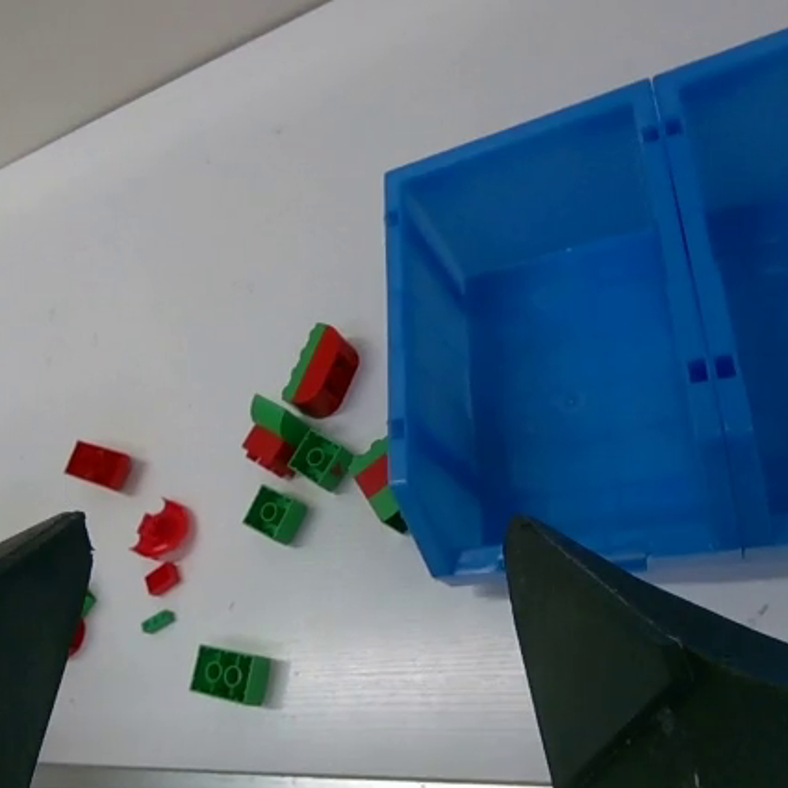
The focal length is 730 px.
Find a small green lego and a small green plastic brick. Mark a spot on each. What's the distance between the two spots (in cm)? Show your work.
Small green lego: at (266, 412), depth ≈ 51.3 cm
Small green plastic brick: at (225, 675), depth ≈ 48.3 cm
Difference in the image plane ≈ 17.8 cm
Depth difference = 51.3 - 48.3 = 3.0 cm
Total distance = sqrt(difference in the image plane^2 + depth difference^2) = sqrt(17.8^2 + 3.0^2) = 18.1 cm
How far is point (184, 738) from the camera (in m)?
0.51
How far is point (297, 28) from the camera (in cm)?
71.9
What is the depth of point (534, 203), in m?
0.45
